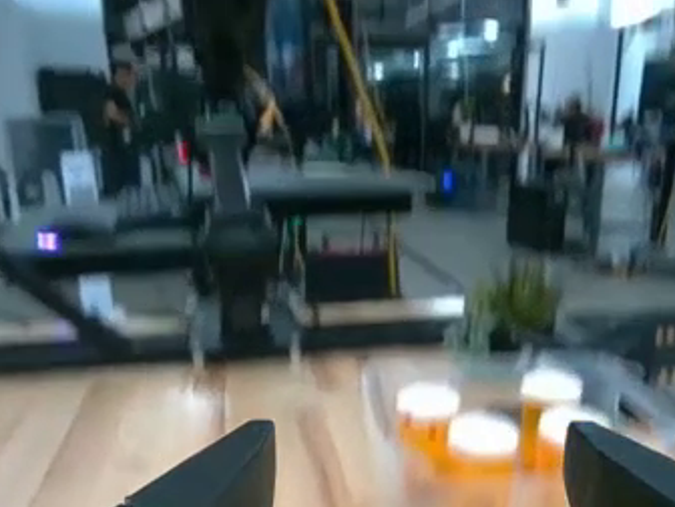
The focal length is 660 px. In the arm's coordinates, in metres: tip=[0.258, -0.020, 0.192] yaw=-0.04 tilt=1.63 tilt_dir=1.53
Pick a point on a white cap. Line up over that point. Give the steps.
White cap: at (426, 401)
Spot straight below the gripper: below the image
Gap right in the image ≈ 0.029 m
Gap up in the image ≈ 0.333 m
Image right, in the arm's axes = (cos(yaw), sin(yaw)) = (cos(-0.04), sin(-0.04)) = (0.999, -0.040)
Image up, in the arm's axes = (-sin(yaw), cos(yaw)) = (0.040, 0.999)
Move = gap right · image right + gap up · image up = 0.029 · (0.999, -0.040) + 0.333 · (0.040, 0.999) = (0.042, 0.332) m
Target = tip + move = (0.258, -0.020) + (0.042, 0.332) = (0.300, 0.312) m
Length of the move = √(0.042² + 0.332²) = 0.335 m
Lined up before moving (within 0.02 m)? 0.335 ≥ 0.02, so no
